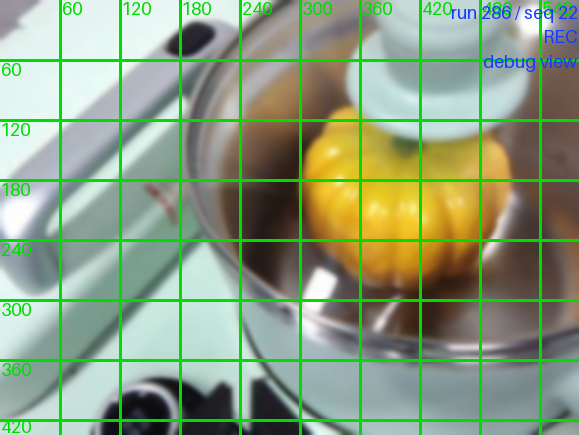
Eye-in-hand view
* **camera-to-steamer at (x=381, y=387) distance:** 18 cm
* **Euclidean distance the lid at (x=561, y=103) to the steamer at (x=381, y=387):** 11 cm
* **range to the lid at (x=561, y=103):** 22 cm
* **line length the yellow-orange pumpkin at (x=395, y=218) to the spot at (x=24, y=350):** 15 cm
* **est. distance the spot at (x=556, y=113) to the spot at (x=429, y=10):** 9 cm
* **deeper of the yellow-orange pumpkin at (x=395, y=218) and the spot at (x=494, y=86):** the yellow-orange pumpkin at (x=395, y=218)
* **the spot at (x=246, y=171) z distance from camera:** 23 cm
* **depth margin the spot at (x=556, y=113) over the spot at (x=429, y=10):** 6 cm
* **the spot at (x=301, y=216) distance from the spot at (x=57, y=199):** 10 cm
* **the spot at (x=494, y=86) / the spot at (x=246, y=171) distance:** 9 cm
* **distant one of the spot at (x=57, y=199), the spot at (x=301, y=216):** the spot at (x=301, y=216)
